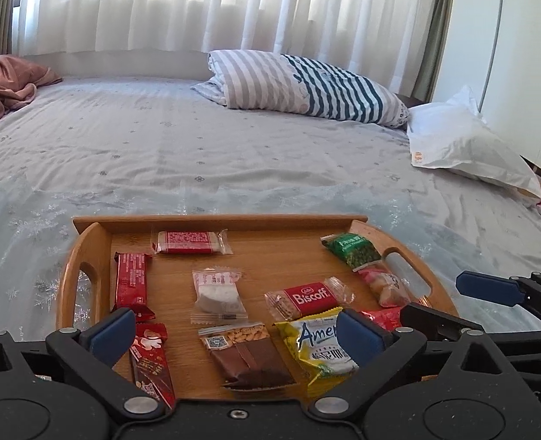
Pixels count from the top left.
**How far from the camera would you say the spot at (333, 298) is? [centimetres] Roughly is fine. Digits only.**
30

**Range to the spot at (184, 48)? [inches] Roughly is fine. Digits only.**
53

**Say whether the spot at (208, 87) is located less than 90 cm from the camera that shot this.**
no

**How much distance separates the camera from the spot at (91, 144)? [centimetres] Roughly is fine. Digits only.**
56

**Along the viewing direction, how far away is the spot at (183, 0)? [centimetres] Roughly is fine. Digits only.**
123

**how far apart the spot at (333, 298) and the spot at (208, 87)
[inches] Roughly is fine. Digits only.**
43

